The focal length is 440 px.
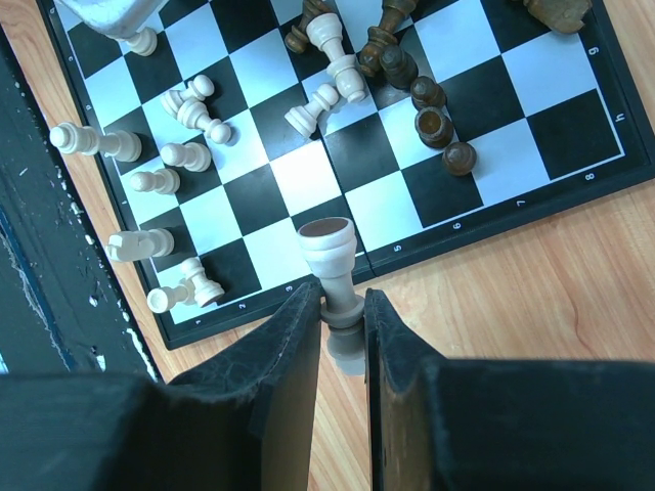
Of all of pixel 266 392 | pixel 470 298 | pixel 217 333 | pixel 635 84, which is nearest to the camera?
pixel 266 392

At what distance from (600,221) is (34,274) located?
36.6cm

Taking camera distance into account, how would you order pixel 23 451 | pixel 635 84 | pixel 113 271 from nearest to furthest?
pixel 23 451, pixel 635 84, pixel 113 271

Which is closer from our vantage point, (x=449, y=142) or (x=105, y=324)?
(x=449, y=142)

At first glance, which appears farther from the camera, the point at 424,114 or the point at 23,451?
the point at 424,114

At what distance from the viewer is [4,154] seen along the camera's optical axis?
328mm

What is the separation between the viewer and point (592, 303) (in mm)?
209

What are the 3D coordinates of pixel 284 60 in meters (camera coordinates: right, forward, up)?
(-0.023, 0.233, 0.097)

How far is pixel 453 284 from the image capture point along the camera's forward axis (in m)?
0.231

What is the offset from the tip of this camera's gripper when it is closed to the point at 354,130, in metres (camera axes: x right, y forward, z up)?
(0.009, 0.075, 0.076)

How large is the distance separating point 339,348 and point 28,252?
0.948 ft

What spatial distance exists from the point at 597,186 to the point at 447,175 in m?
0.067

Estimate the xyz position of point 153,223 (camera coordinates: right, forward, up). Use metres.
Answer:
(-0.104, 0.271, 0.013)

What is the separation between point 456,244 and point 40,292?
11.60 inches

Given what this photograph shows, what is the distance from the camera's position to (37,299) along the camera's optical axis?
0.329 metres

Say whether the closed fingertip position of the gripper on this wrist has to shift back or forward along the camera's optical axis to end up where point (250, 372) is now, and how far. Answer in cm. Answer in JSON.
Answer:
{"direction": "back", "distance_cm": 7.2}

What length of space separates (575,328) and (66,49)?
1.104ft

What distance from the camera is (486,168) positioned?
0.672 ft

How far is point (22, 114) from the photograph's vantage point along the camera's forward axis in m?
0.319

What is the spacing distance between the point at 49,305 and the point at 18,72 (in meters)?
0.164

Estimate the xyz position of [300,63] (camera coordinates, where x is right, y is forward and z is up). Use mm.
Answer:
(-14, 230, 95)

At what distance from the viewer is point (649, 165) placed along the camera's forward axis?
182 mm

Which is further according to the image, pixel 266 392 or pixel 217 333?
pixel 217 333

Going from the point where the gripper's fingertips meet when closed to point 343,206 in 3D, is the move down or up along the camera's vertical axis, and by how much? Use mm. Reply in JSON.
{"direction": "up", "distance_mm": 38}

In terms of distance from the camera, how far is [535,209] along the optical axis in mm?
199

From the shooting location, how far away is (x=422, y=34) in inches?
8.20

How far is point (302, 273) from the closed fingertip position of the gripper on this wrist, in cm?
9.5
